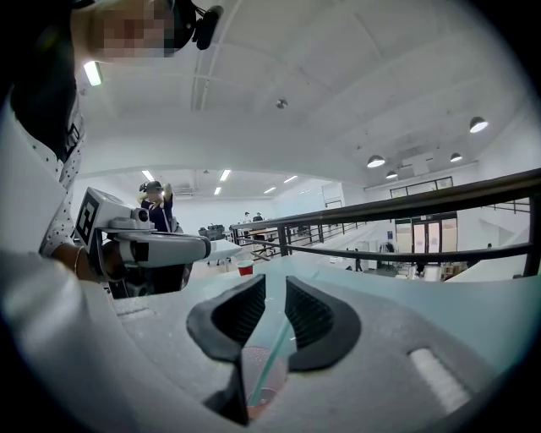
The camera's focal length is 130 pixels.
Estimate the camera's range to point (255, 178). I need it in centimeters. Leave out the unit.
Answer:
590.0
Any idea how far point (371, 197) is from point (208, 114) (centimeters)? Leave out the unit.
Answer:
789.4
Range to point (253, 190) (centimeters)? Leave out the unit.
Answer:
646.0
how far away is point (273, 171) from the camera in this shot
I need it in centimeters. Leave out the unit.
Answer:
310.2
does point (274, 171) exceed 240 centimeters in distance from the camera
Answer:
yes
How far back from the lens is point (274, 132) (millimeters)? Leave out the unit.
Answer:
3010
